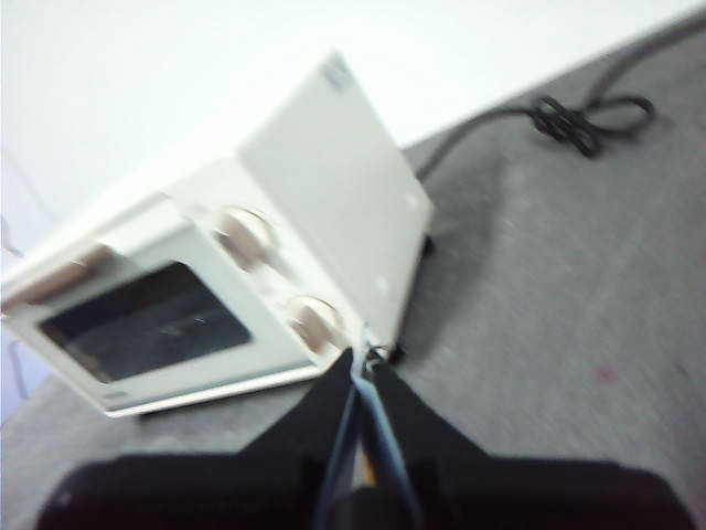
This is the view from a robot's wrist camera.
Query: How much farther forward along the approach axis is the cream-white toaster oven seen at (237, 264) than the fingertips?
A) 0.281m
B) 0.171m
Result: B) 0.171m
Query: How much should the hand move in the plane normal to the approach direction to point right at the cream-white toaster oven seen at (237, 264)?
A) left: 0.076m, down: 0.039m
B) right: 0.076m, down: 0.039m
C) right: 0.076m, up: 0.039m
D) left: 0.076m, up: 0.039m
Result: A) left: 0.076m, down: 0.039m
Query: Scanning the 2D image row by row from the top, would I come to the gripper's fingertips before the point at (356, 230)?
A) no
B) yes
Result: A) no
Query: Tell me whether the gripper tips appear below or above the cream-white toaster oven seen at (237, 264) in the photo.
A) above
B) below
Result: B) below
